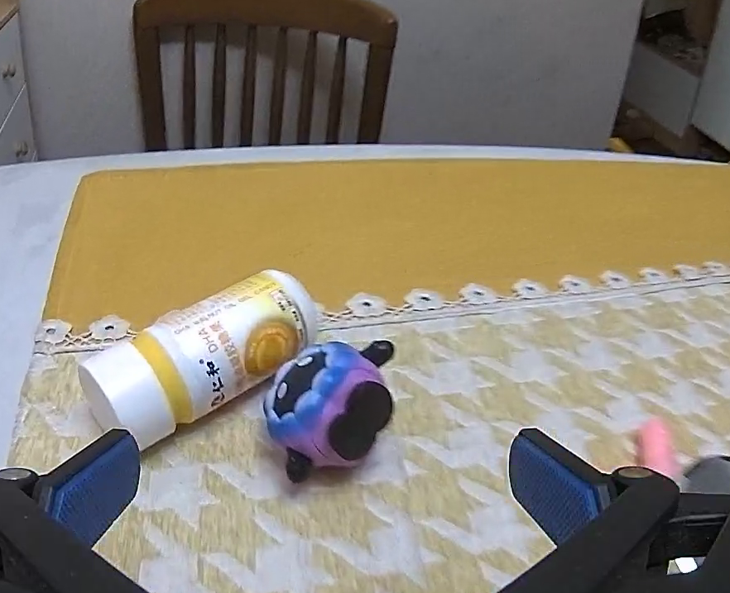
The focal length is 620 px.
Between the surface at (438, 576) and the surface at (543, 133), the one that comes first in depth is the surface at (438, 576).
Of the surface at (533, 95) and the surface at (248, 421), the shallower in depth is the surface at (248, 421).
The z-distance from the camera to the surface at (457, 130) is 1.3 metres.
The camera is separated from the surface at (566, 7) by 1.2 metres.
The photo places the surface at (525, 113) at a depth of 1.3 metres.
